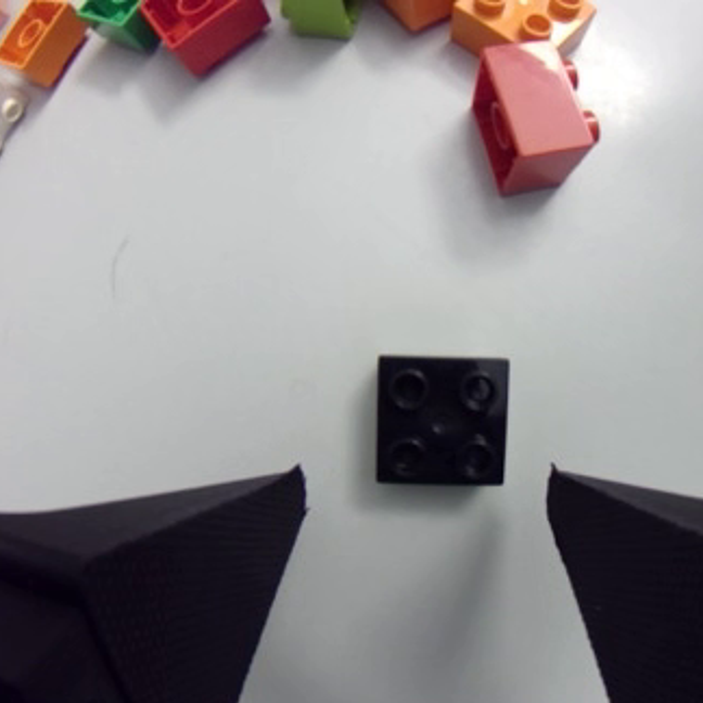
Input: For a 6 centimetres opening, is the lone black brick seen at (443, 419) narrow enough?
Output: yes
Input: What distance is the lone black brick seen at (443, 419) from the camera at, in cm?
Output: 11.7
